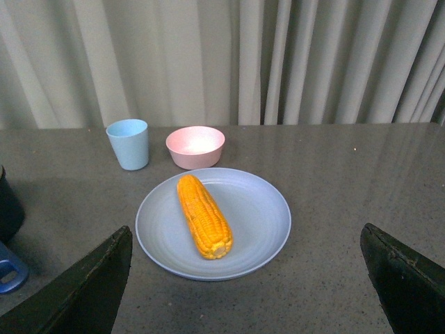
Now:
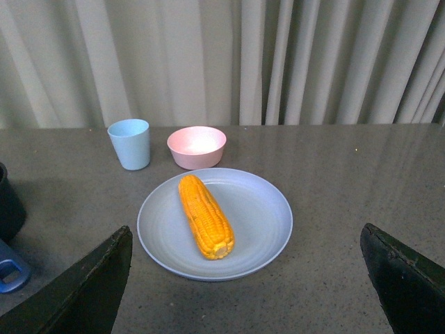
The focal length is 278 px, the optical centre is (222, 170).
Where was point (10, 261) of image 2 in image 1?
[8, 261]
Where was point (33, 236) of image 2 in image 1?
[31, 237]
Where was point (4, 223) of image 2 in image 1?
[3, 223]
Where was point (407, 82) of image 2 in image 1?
[405, 81]
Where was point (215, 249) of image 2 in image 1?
[213, 249]
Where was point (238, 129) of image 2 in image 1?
[237, 128]
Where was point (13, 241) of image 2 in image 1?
[11, 241]
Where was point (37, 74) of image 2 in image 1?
[35, 74]
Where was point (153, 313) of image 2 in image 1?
[151, 313]
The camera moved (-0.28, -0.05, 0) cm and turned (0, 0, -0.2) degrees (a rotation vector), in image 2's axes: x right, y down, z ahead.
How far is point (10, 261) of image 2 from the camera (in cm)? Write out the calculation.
Same point in image 1: (8, 261)
Lens distortion: small
Corrected for the turn = (8, 261) rotated by (0, 0, 0.2) degrees = (8, 260)
Shift in x = 8 - 10 = -2 px, too small to triangulate
Depth ≈ 26.3 cm
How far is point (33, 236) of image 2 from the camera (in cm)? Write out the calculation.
Same point in image 1: (31, 237)
Lens distortion: small
Corrected for the turn = (31, 237) rotated by (0, 0, 0.2) degrees = (31, 236)
Shift in x = 31 - 33 = -2 px, too small to triangulate
Depth ≈ 40.6 cm
